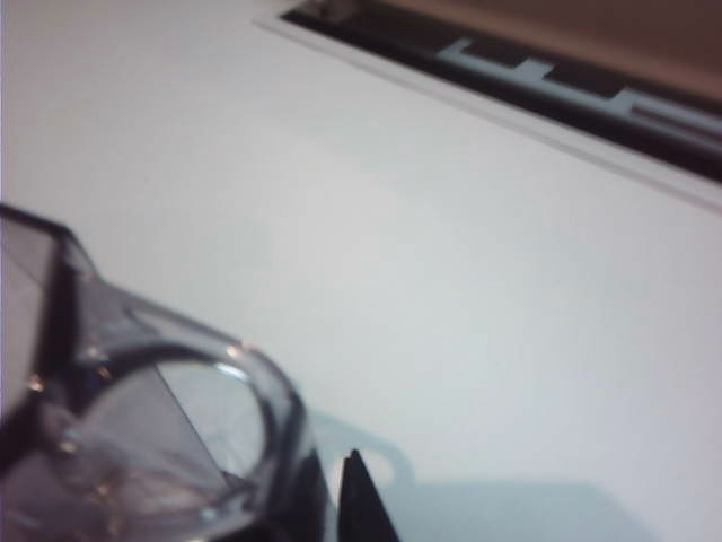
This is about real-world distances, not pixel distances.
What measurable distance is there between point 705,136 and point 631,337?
12.2cm

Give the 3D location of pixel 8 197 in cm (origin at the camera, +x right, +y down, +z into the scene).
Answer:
(-19.0, -3.8, 27.2)

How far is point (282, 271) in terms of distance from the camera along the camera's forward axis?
0.688 feet

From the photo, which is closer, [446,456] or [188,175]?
[446,456]

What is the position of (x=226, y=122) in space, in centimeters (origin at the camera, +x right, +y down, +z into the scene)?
(-8.0, -8.3, 29.2)

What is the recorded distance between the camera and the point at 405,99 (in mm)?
284

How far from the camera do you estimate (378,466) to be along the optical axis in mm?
151

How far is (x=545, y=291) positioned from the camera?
185 millimetres

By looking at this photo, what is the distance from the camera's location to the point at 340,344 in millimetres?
182

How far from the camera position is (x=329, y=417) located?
16.4 cm

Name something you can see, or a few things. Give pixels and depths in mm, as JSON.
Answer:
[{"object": "white worktop", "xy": [451, 250], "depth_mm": 205}]

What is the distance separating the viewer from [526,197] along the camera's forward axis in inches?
8.65

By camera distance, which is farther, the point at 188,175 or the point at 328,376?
the point at 188,175

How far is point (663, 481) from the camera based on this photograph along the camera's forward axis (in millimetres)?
138

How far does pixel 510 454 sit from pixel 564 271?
2.92 inches

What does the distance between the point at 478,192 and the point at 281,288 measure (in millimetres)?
95

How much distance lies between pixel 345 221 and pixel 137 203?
0.108 m
